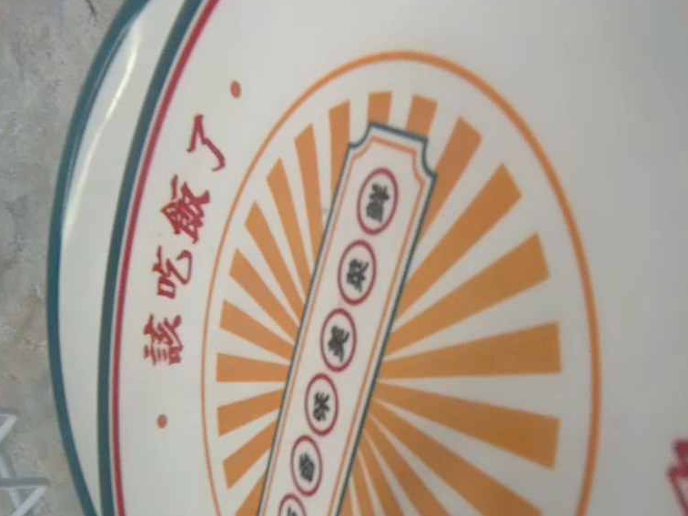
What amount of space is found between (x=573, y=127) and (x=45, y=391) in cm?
23.7

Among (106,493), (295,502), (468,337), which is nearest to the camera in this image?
(468,337)

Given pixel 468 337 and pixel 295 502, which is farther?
pixel 295 502

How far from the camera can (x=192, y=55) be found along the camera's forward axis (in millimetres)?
160

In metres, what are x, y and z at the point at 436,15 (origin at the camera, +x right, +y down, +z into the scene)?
(0.018, -0.040, 0.117)

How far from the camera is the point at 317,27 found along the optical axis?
137mm

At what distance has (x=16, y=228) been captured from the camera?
10.92 inches

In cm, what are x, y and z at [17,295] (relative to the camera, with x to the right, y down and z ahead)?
(-12.8, 1.7, 27.8)

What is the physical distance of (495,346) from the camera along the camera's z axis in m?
0.109

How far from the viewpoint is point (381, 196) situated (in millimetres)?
130

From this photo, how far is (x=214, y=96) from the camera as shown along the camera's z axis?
0.521 feet

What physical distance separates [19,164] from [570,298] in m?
0.242

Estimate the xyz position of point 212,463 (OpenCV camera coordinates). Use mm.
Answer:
(-33, 51, 162)

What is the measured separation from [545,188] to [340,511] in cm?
7.9

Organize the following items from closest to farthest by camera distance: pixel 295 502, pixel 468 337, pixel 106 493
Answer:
pixel 468 337 < pixel 295 502 < pixel 106 493

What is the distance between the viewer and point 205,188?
0.539ft

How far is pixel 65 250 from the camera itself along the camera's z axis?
0.621ft

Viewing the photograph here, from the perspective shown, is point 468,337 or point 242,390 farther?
point 242,390

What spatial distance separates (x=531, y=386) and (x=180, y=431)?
0.338 feet

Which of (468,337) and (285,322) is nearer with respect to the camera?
(468,337)

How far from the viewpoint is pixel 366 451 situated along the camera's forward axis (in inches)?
5.11

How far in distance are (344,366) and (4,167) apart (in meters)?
0.205

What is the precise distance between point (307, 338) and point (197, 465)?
0.163 feet
